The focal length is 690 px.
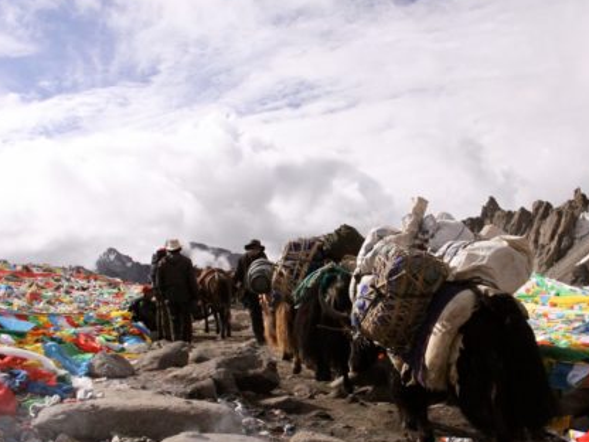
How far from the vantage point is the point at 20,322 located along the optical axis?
9.85 meters

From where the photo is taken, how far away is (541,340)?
7177 mm

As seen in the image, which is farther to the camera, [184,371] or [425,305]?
[184,371]

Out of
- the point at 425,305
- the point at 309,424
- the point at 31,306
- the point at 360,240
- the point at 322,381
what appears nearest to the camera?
the point at 425,305

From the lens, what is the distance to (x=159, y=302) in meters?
12.5

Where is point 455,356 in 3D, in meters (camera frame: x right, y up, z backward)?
(1.10, -0.93, -4.67)

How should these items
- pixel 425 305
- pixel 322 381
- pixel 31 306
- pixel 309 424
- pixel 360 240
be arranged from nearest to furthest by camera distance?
pixel 425 305 → pixel 309 424 → pixel 322 381 → pixel 360 240 → pixel 31 306

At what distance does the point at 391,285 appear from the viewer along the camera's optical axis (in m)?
5.06

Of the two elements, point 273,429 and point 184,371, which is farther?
point 184,371

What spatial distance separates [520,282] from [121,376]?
14.0ft

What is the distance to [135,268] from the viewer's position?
154ft

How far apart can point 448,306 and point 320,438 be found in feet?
6.88

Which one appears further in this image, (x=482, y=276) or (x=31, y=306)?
(x=31, y=306)

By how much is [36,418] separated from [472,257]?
3.29 meters

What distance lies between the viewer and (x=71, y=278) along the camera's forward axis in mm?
25832

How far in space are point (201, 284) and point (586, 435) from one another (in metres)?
11.2

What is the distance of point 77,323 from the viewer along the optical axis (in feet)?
40.8

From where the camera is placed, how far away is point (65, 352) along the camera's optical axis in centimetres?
845

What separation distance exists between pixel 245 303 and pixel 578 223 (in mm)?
20598

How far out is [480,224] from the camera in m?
39.5

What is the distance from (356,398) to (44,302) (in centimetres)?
1167

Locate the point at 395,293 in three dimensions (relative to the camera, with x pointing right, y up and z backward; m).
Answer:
(0.74, -0.53, -5.02)

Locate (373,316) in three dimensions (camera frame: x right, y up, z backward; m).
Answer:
(0.60, -0.73, -5.22)
